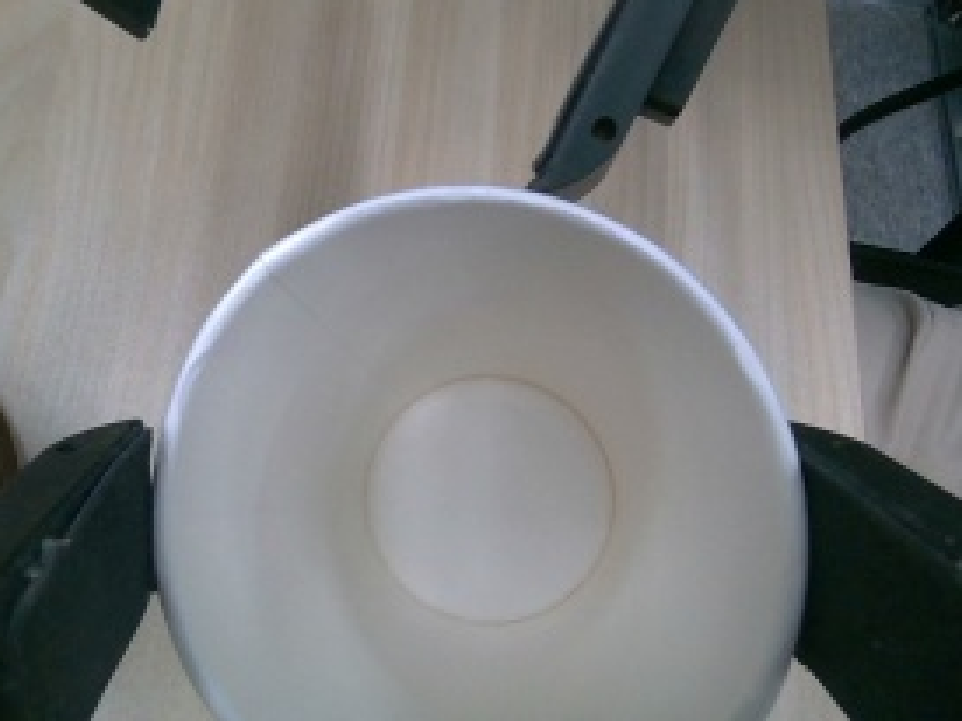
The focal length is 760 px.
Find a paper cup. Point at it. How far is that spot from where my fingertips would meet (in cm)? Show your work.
Where the fingertips would meet: pixel (440, 463), depth ≈ 11.4 cm
Paper cup: pixel (481, 502), depth ≈ 10.7 cm
Ahead = object depth - fingertip depth = 10.7 - 11.4 = -0.7 cm
Right of the fingertips ≈ 0.5 cm
Down from the fingertips ≈ 0.5 cm
Distance = sqrt(ahead^2 + right^2 + down^2) = sqrt((-0.7)^2 + 0.5^2 + 0.5^2) = 1.0 cm
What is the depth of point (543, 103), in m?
0.224
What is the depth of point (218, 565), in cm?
9.1
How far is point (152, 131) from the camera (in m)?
0.208
